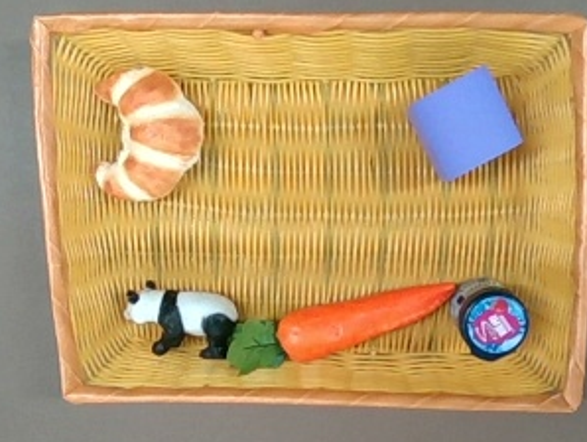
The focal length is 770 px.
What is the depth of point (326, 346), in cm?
60.0
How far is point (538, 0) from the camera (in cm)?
58.4
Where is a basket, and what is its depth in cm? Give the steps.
Position in the image: (314, 200)
Endpoints: (312, 14), (312, 401)
Size in the image = 401 - 14 = 387 px
True size ≈ 27.9 cm
Distance = focal length × true size / size in the image = 770 × 27.9 / 387 = 55.5 cm
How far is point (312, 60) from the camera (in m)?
0.571
